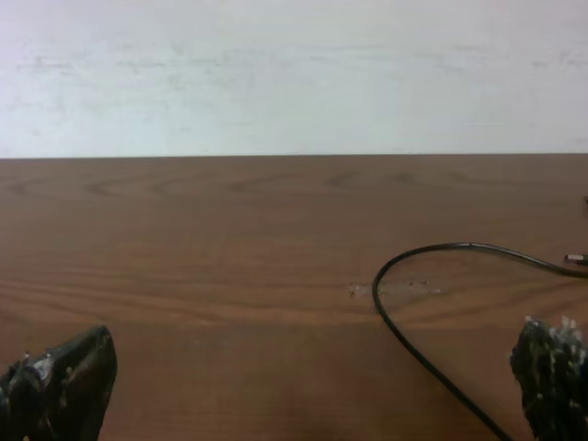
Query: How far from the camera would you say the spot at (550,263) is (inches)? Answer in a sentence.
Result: In this image, the depth of the spot at (550,263) is roughly 14.6 inches.
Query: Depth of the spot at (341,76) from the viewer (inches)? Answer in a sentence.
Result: Looking through the camera, the spot at (341,76) is about 21.5 inches away.
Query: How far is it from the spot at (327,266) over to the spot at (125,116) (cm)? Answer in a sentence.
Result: The 3D distance between the spot at (327,266) and the spot at (125,116) comes to 39.9 centimetres.
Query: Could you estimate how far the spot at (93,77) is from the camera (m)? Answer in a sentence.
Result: The spot at (93,77) is at a depth of 0.564 metres.
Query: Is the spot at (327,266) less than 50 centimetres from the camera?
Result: yes
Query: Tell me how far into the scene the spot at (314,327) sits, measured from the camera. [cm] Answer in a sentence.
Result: The camera is separated from the spot at (314,327) by 31.9 centimetres.
